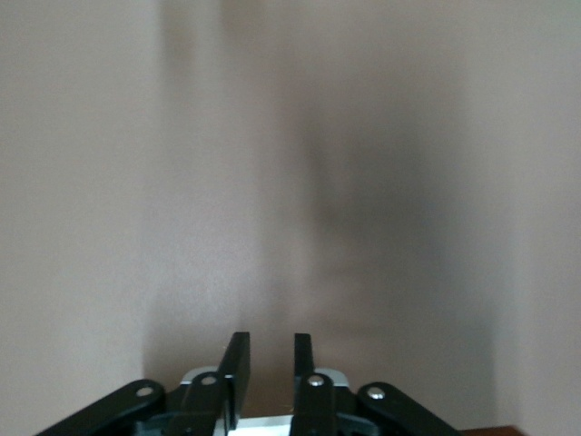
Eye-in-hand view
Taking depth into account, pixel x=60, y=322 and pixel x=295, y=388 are thirty-one centimetres apart.
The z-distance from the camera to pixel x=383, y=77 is thirty-seven centimetres.
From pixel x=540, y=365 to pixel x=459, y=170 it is twenty-three centimetres.
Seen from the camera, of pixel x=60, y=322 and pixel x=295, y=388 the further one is pixel x=60, y=322.
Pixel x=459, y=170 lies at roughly thirty-seven centimetres from the camera.
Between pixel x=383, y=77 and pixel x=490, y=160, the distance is fifteen centimetres.
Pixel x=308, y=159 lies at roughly thirty-six centimetres from the camera.
